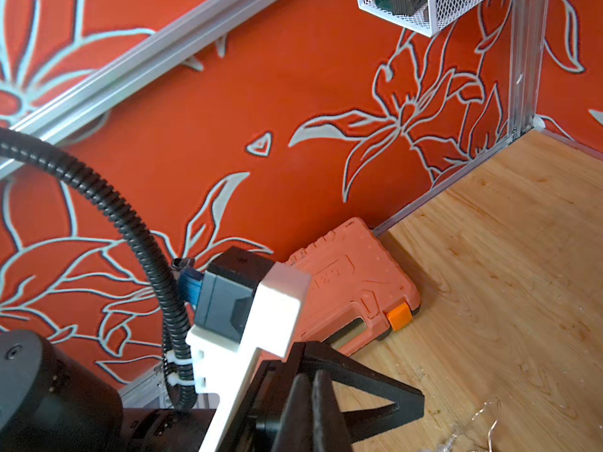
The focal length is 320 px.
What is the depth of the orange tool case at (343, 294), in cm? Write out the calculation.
Real span ~ 18.8 cm
Opposite edges: (313, 243), (371, 340)
Span in pixels = sqrt((371 - 313)**2 + (340 - 243)**2) = 113 px
Distance = focal length * real span / span in pixels = 320 * 18.8 / 113 = 53.2 cm
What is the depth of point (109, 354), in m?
0.571
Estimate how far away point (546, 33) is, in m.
0.541
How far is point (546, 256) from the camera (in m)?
0.475
